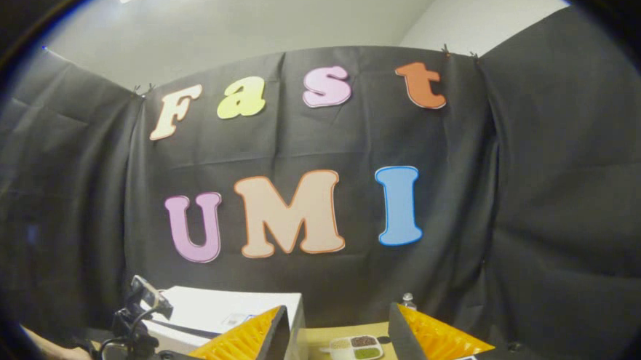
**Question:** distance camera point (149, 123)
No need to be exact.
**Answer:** 92 centimetres

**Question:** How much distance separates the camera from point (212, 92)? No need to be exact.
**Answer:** 93 centimetres

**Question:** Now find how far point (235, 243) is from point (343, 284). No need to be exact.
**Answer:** 43 centimetres

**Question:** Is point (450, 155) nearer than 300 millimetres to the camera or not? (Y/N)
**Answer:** N

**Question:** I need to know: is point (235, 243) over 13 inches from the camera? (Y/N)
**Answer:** Y

